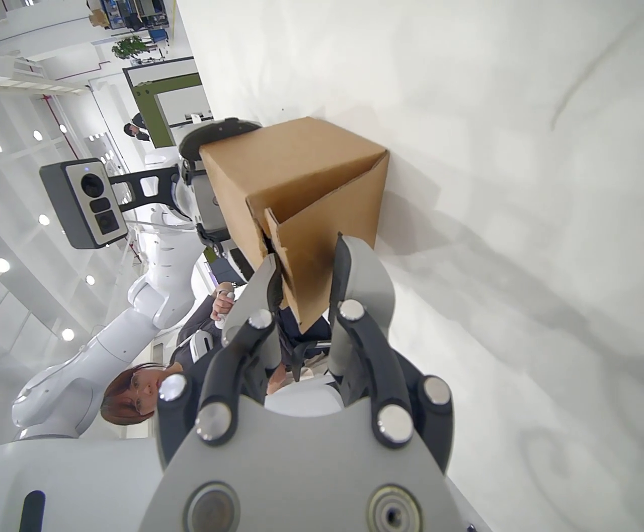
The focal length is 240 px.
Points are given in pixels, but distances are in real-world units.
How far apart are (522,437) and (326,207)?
15.6cm

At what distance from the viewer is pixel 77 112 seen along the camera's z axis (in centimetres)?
498.5

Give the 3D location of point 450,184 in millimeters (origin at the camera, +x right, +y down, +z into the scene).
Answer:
(57, -27, 97)

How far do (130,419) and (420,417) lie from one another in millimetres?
987

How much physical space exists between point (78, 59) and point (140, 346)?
23.117ft

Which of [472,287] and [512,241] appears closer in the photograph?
[512,241]

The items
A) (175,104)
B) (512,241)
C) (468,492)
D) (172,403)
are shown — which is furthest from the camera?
(175,104)

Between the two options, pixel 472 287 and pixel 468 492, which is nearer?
pixel 472 287

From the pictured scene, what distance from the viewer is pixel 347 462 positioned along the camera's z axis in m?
0.048

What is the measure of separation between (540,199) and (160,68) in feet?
5.796

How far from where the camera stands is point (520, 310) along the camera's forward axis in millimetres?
89

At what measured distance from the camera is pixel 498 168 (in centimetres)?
7.8

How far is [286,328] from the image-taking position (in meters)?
0.843

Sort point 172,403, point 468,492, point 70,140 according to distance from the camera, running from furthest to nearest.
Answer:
point 70,140
point 468,492
point 172,403

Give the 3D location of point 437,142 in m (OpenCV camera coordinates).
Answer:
(0.051, -0.044, 0.095)

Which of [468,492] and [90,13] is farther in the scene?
[90,13]

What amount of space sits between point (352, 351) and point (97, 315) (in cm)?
671.2

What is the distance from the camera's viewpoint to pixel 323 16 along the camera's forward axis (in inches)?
4.77

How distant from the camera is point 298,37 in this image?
0.148 meters

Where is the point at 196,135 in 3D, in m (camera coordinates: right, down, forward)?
(-0.073, -0.072, 0.149)

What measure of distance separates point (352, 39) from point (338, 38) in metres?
0.012

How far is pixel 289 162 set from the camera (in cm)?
12.0

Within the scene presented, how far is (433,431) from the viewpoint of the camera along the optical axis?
57 millimetres
